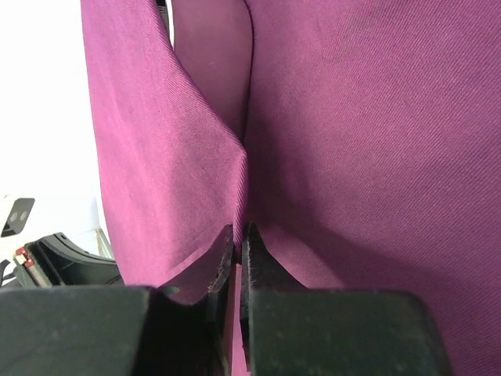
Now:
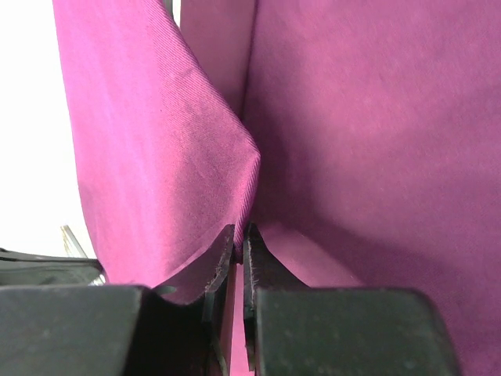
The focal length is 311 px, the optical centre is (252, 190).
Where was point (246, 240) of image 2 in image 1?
on the gripper
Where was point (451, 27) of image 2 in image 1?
[482, 46]
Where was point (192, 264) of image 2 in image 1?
on the gripper
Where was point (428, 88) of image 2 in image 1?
[455, 114]
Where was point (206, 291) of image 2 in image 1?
on the gripper
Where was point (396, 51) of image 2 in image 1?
[418, 72]
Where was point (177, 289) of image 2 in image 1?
on the gripper
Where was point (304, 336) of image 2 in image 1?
on the gripper
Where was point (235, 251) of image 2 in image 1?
on the gripper
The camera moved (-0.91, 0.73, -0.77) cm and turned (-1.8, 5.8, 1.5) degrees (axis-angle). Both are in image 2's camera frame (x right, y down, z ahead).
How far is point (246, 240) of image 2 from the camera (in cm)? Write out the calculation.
Match in image 1: it moves with the camera, so can't triangulate
Depth ~ 11.9 cm
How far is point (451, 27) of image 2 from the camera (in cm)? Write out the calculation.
Match in image 1: (482, 46)
Lens distortion: small
With the camera's turn undone = (482, 46) rotated by (1.8, -5.8, -1.5) degrees = (436, 39)
Shift in x = 436 - 451 = -15 px
Pixels from centre = 436 - 252 = 184 px
Depth = (focal length * move right - pixels from centre * move ahead) / shift = (311 * (-0.91) - 184 * (-0.77)) / (-15) = (-283.01 - (-141.68)) / (-15) = -141.33 / (-15) = 9.4 cm
